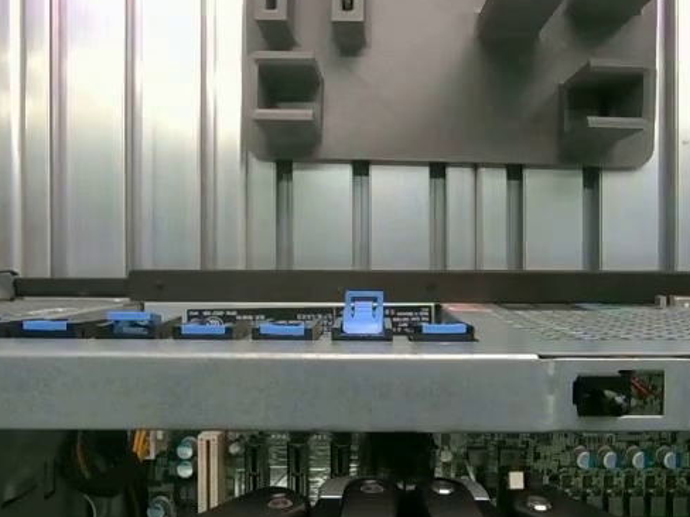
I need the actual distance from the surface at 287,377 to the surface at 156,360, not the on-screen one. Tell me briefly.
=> Close to 2.9 cm.
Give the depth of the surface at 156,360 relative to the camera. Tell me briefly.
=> About 12.1 cm.
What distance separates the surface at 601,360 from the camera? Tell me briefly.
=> 11.7 cm or so.
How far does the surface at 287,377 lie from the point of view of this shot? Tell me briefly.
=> 12.0 cm or so.
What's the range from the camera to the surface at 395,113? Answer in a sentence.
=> It's roughly 28.6 cm from the lens.
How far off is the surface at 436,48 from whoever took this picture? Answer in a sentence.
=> I'd say 28.5 cm.
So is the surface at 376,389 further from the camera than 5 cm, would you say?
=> Yes.
